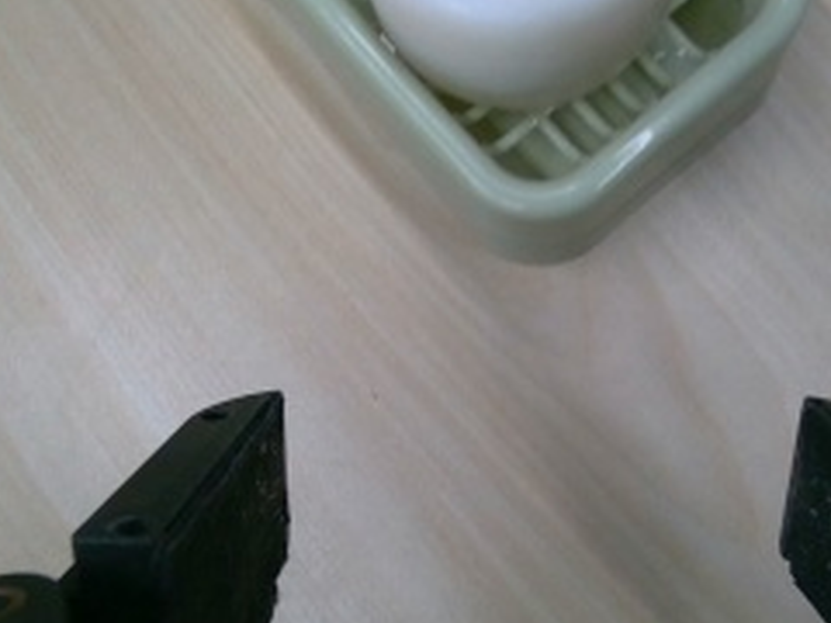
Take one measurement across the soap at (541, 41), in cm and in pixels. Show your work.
Actual size ≈ 5.0 cm
Edge pixels: (392, 41), (645, 41)
Size in the image = 645 − 392 = 253 px
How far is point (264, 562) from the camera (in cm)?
9.0
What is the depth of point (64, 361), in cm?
19.4
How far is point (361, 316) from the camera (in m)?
0.187
